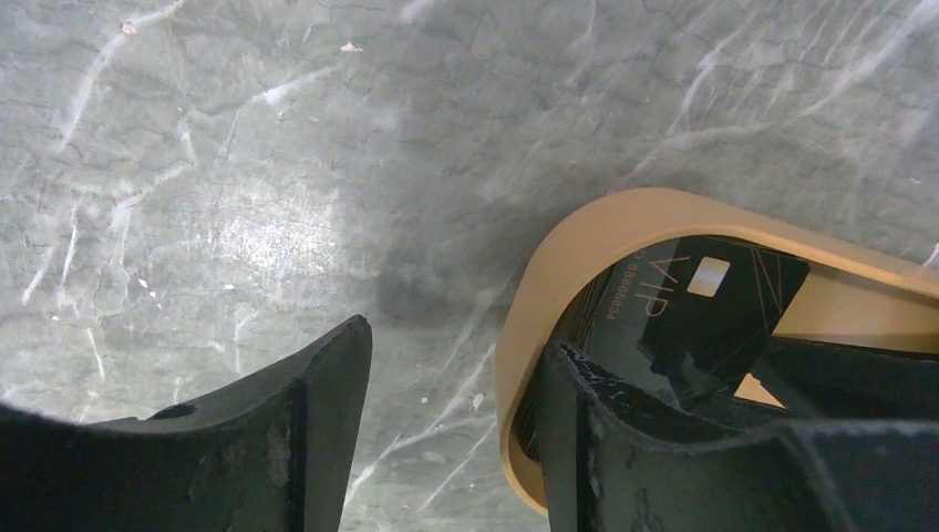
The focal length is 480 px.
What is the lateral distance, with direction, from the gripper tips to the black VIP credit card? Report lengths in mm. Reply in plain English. The lateral offset of the black VIP credit card from the gripper fingertips is 65 mm to the right.
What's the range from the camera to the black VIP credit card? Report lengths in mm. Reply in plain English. The estimated depth of the black VIP credit card from the camera is 136 mm.
